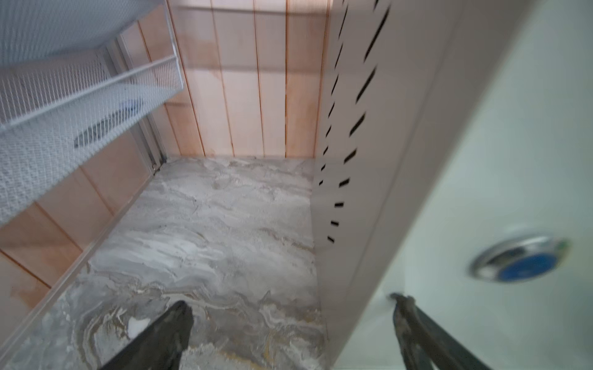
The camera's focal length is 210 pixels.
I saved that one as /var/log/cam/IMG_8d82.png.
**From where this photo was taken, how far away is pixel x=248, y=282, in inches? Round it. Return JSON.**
{"value_in": 10}

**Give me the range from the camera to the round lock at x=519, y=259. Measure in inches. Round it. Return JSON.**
{"value_in": 3}

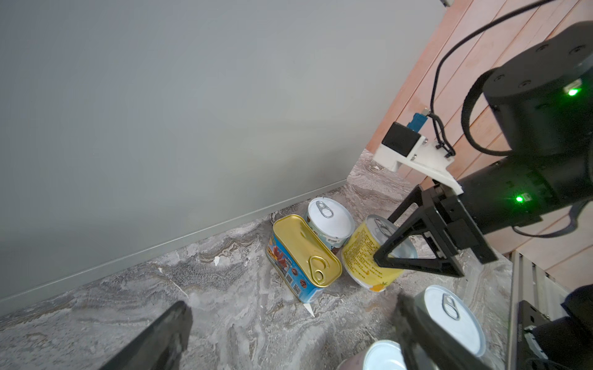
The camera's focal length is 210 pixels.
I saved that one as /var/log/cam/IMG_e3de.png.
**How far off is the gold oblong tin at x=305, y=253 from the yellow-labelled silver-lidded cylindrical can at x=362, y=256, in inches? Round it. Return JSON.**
{"value_in": 3}

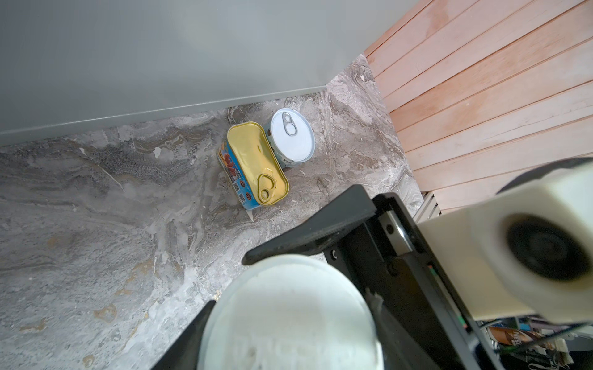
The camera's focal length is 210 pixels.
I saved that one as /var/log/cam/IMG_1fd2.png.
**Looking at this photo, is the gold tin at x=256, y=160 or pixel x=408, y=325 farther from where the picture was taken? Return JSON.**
{"value": "gold tin at x=256, y=160"}

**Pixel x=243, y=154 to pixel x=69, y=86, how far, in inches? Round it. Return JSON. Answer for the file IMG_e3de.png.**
{"value_in": 5}

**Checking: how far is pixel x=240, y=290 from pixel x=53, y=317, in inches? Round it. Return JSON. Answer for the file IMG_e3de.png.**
{"value_in": 7}

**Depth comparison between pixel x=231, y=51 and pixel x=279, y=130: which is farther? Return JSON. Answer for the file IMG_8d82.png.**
{"value": "pixel x=279, y=130"}

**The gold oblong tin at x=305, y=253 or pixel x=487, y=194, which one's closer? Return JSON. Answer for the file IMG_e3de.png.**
{"value": "pixel x=487, y=194"}

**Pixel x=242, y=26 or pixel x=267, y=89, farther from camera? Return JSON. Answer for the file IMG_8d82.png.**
{"value": "pixel x=267, y=89"}

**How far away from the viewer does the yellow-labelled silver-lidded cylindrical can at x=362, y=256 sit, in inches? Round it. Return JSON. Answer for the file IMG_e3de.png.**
{"value_in": 10}

